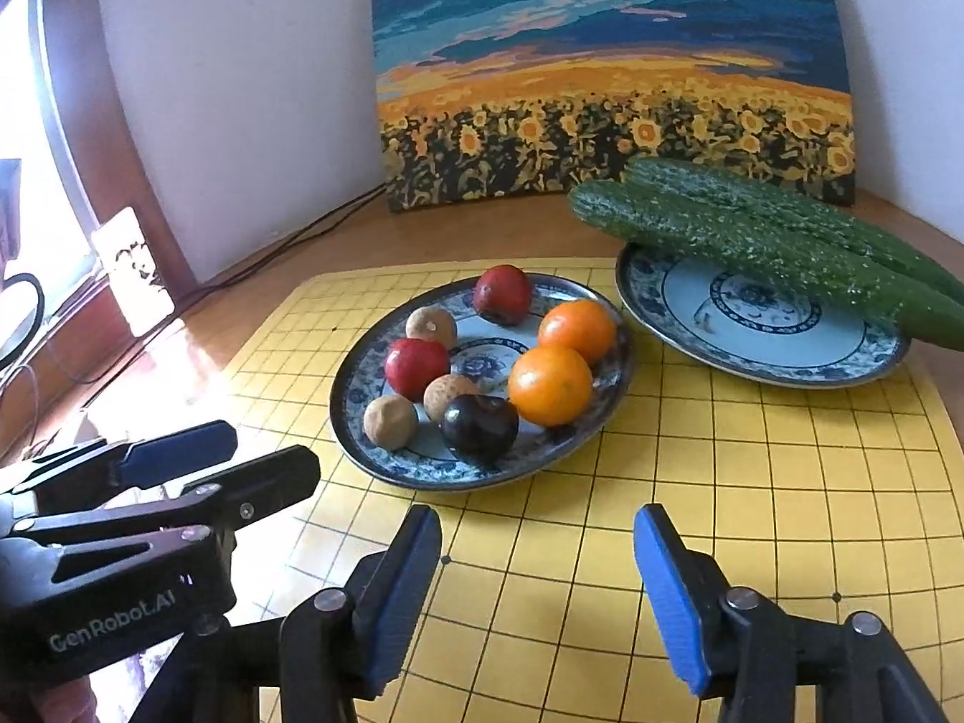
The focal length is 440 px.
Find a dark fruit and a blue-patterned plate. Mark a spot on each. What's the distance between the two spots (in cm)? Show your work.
Dark fruit: pixel (480, 427), depth ≈ 15.7 cm
Blue-patterned plate: pixel (727, 320), depth ≈ 21.3 cm
Gap across the image ≈ 12.9 cm
Depth gap = 21.3 − 15.7 = 5.6 cm
Straight-line distance = √(gap across the image² + depth gap²) = √(12.9² + 5.6²) = 14.1 cm
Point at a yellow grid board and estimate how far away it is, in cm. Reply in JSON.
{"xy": [536, 706], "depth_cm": 11.1}
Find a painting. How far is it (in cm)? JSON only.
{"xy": [540, 52], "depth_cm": 32.4}
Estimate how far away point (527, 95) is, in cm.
34.9
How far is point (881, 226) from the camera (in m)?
0.30
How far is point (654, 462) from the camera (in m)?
0.17
